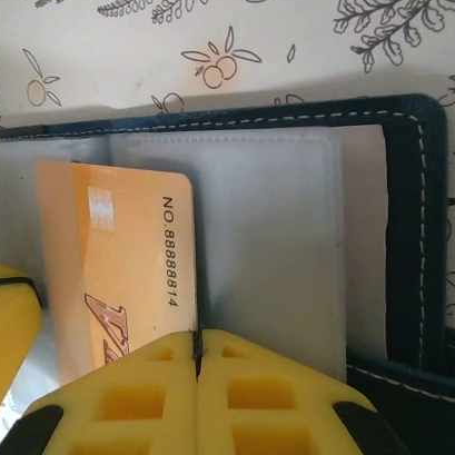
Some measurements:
[request] If the card holder seen at (436, 372) were nudged toward the picture's centre line, which way would it travel, right or left?
[reply] left
[request] Cutting the print down the middle and keeping only the left piece, would you still have most of the orange card seen at (117, 224)?
[reply] yes
[request] Which side, right or left, should the arm veer to deliberately nudge the orange card seen at (117, 224)?
[reply] left
